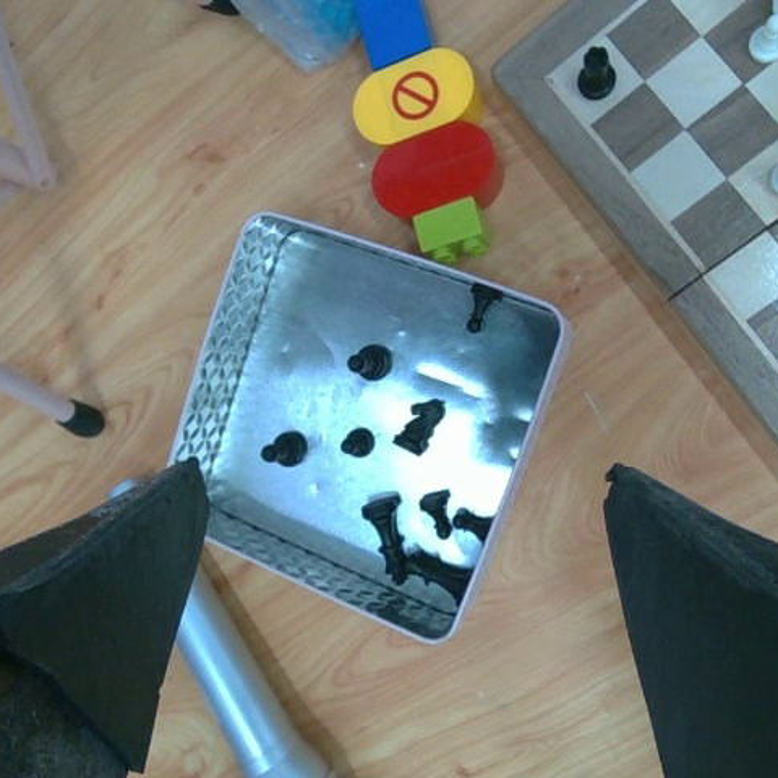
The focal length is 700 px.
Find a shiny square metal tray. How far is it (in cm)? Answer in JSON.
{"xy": [255, 324], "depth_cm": 40.3}
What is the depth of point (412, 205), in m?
0.350
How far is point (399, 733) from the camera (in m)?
0.391
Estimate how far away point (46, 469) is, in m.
0.452
